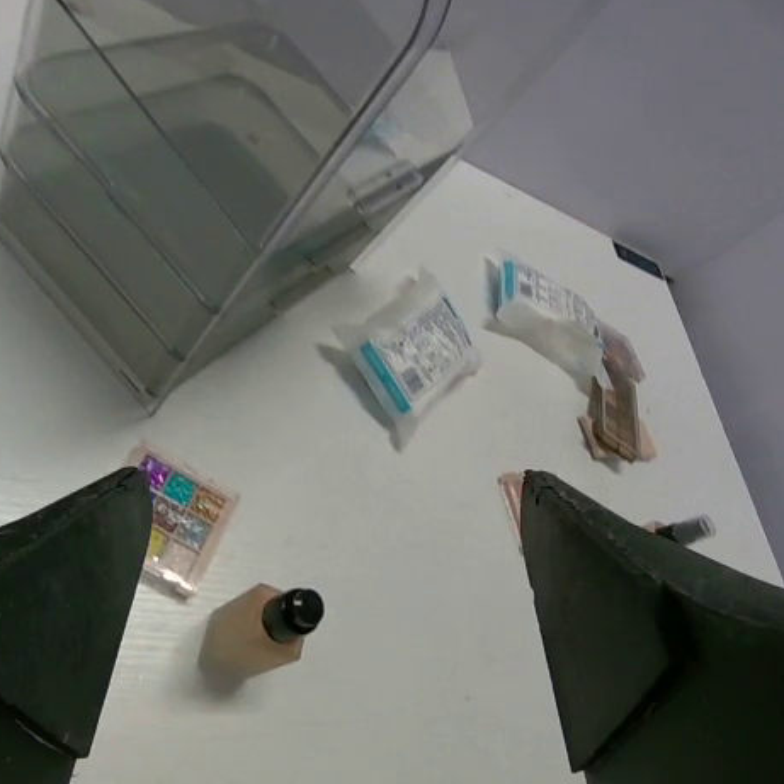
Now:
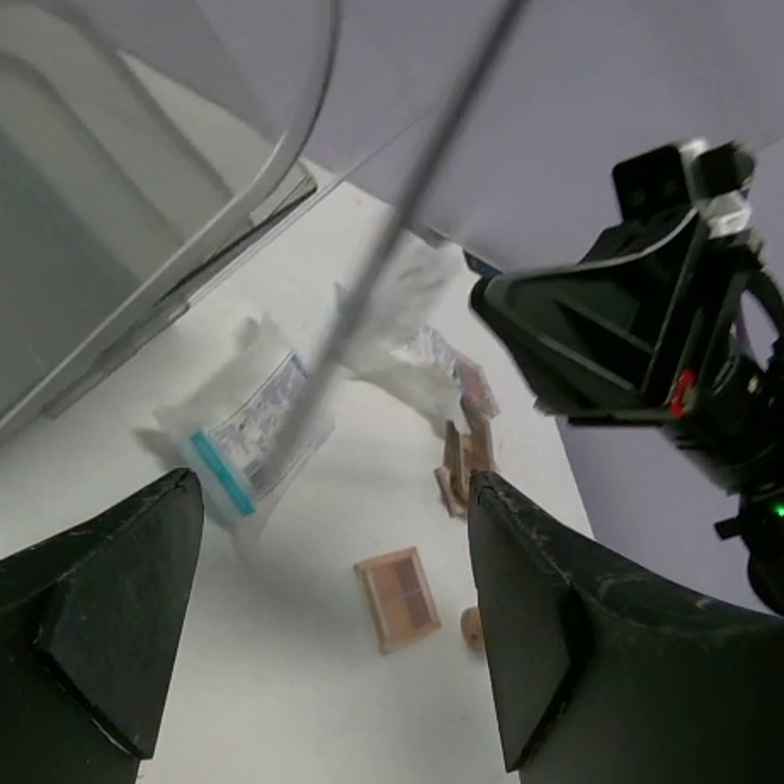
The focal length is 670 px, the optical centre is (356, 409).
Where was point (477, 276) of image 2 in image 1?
[627, 263]
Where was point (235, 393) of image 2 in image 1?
[396, 318]
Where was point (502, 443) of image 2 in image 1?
[650, 408]
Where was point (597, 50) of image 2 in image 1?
[730, 29]
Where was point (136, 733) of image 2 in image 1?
on the gripper
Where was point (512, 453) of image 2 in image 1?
[662, 418]
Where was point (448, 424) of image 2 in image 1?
[591, 380]
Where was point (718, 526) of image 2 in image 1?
moved
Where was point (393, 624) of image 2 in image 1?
hidden
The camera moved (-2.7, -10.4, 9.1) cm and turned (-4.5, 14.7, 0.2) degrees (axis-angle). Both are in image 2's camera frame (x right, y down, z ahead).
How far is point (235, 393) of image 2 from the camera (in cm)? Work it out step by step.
Match in image 1: (396, 318)
Lens distortion: small
With the camera's turn undone = (396, 318) rotated by (4.5, -14.7, -0.2) degrees = (221, 261)
Parallax in y = 261 − 393 = -132 px
Pixels from centre = 261 − 409 = -148 px
Depth = (focal length × move down − pixels from centre × move ahead) / parallax = (670 × (-10.4) − (-148) × 9.1) / (-132) = (-6968 − (-1346.8)) / (-132) = -5621.2 / (-132) = 42.6 cm
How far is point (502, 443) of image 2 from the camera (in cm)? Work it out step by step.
Match in image 1: (650, 408)
Lens distortion: small
With the camera's turn undone = (650, 408) rotated by (4.5, -14.7, -0.2) degrees = (462, 356)
Parallax in y = 356 − 443 = -87 px
Pixels from centre = 356 − 409 = -53 px
Depth = (focal length × move down − pixels from centre × move ahead) / parallax = (670 × (-10.4) − (-53) × 9.1) / (-87) = (-6968 − (-482.3)) / (-87) = -6485.7 / (-87) = 74.5 cm
